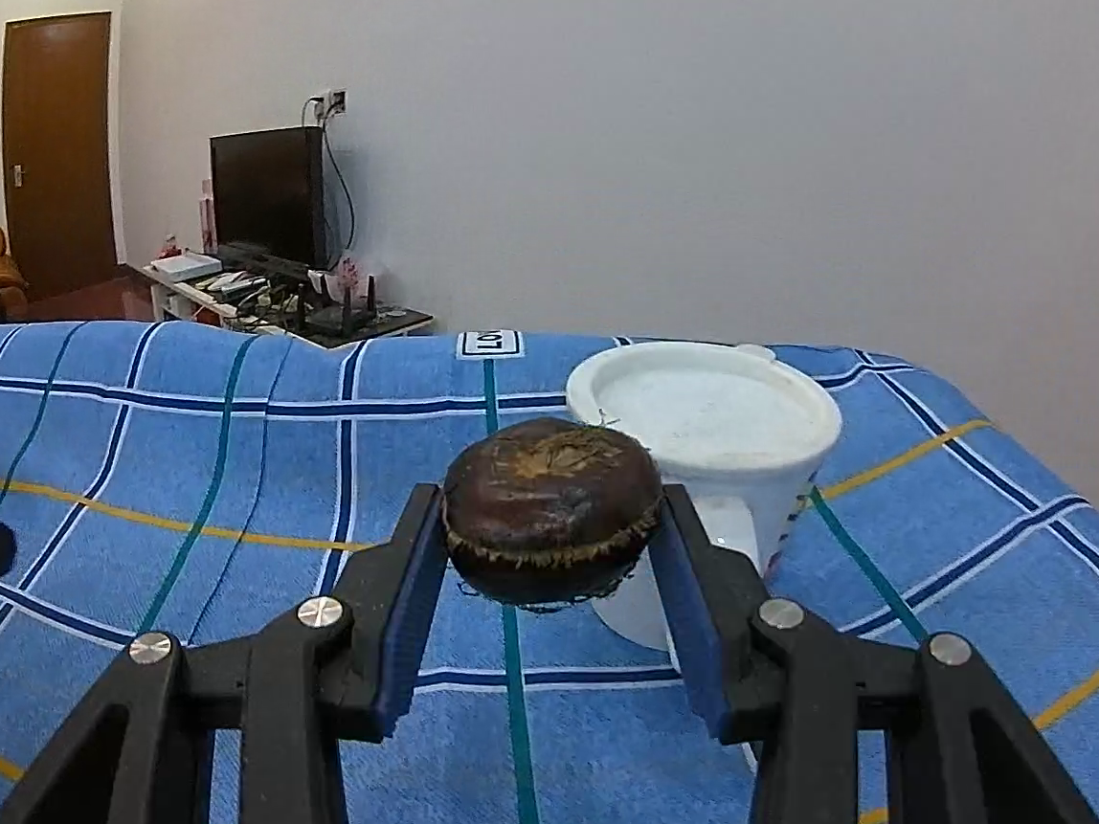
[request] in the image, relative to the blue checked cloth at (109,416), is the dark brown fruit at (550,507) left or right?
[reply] right
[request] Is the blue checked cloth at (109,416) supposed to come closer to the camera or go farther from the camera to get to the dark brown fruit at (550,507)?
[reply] closer
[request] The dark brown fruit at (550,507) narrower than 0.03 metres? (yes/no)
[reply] no
